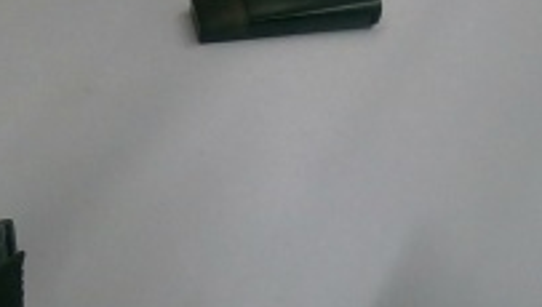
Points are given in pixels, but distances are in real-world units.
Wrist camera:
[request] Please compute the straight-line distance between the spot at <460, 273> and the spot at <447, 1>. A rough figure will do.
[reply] around 11 cm
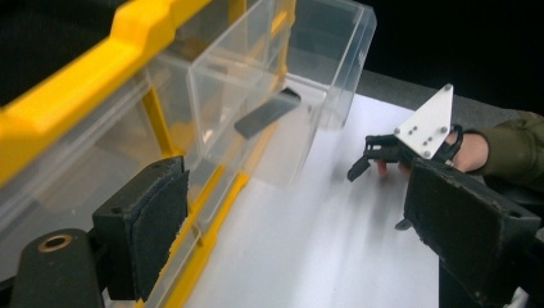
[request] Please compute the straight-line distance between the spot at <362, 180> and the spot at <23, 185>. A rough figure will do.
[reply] around 44 cm
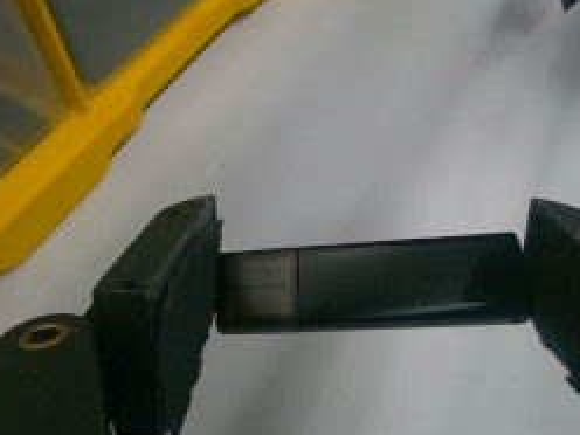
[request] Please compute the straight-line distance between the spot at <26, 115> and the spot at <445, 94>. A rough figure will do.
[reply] around 19 cm
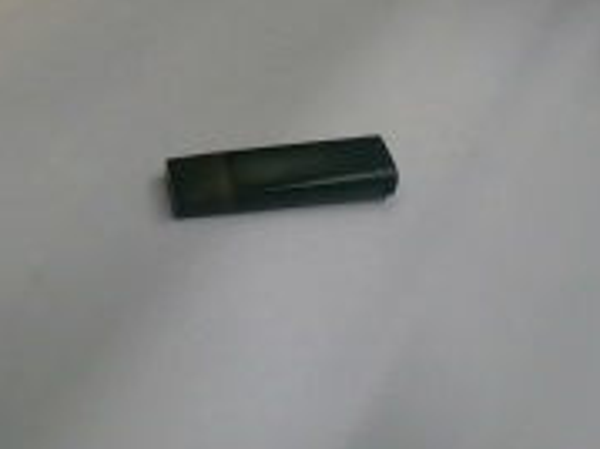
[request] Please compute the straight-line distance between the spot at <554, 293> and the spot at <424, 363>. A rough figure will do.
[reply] around 5 cm
